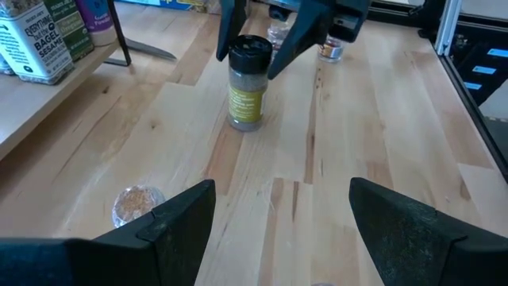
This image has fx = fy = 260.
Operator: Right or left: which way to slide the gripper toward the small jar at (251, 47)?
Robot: left
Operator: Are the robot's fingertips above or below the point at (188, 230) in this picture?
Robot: above
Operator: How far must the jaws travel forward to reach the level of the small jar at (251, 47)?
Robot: around 17.3 centimetres
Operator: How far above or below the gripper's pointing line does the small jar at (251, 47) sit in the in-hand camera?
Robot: 6.0 centimetres up
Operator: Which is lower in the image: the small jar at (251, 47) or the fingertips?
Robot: the fingertips
